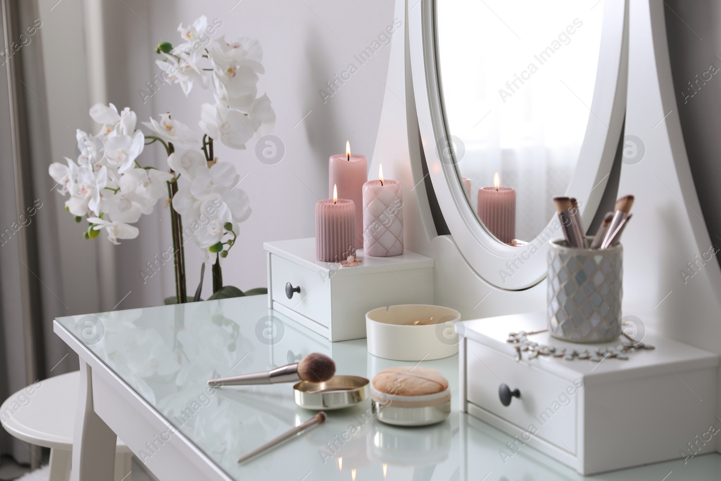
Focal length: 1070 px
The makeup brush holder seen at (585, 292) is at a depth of 4 ft.
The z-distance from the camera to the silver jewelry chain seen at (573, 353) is 4 ft.
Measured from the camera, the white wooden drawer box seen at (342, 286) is 5 ft away.
